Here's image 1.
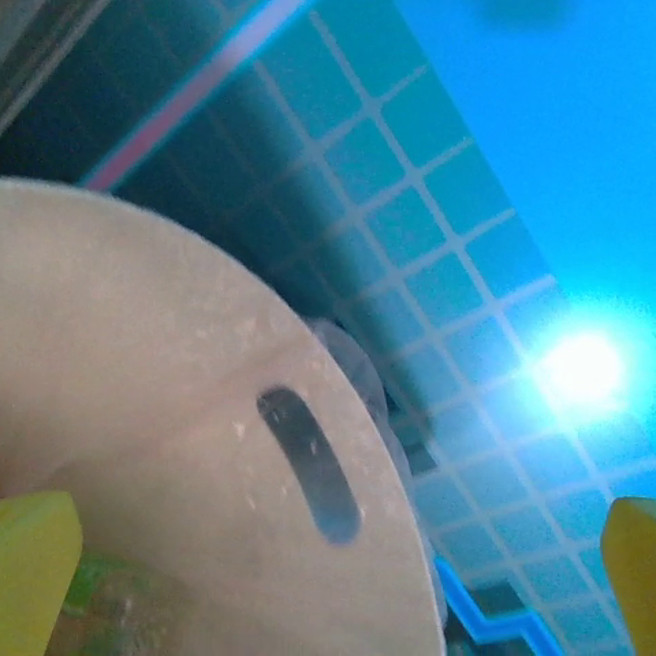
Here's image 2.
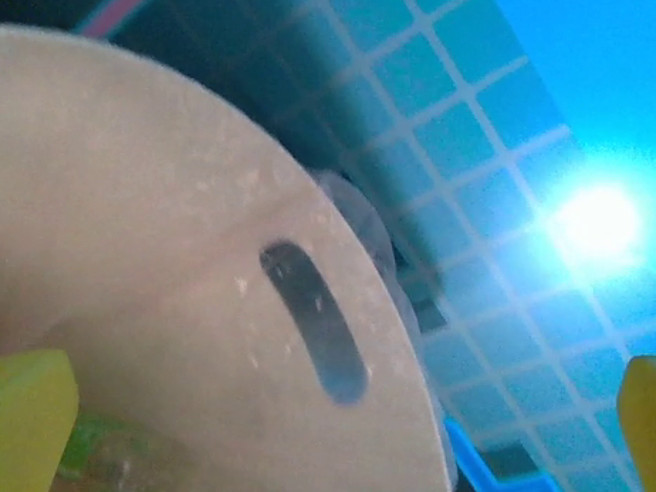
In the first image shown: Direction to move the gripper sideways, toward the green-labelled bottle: left.
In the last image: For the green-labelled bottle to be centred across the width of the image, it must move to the right.
